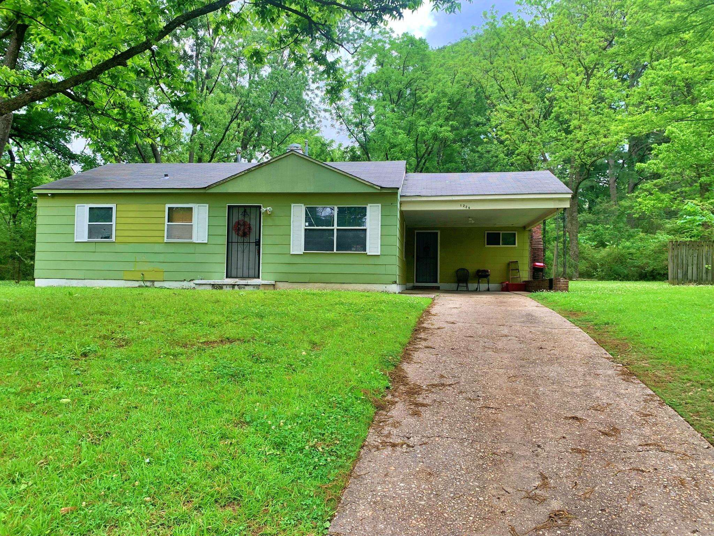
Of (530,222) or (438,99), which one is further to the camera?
(438,99)

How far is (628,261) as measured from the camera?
66.8 ft

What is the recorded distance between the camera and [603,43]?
2139cm

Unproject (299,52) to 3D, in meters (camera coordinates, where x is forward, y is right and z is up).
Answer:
(7.63, -1.06, 3.98)

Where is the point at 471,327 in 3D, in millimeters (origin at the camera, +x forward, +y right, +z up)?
(6324, 1759, -916)

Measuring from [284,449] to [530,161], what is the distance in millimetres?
23266

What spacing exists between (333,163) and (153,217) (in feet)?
17.4

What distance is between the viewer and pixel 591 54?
2055cm

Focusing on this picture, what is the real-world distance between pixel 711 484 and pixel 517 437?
3.32 ft

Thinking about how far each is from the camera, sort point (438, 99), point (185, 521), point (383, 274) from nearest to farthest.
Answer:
point (185, 521) < point (383, 274) < point (438, 99)

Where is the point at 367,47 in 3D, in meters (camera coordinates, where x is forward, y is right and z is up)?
(25.41, 0.63, 13.52)

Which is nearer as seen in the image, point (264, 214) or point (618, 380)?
point (618, 380)

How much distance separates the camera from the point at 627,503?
6.90 ft

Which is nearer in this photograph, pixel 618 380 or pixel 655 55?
pixel 618 380

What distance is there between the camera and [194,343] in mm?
4473

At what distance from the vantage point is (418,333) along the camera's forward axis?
593 cm

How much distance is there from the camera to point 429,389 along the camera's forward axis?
3.73 m

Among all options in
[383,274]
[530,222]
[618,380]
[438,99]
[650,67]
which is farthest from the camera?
[438,99]

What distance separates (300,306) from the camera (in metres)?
6.82

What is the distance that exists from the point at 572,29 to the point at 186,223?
2195 centimetres

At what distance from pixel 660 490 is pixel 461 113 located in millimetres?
25914

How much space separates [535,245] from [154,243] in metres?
13.9

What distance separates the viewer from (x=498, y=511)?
2.05 meters
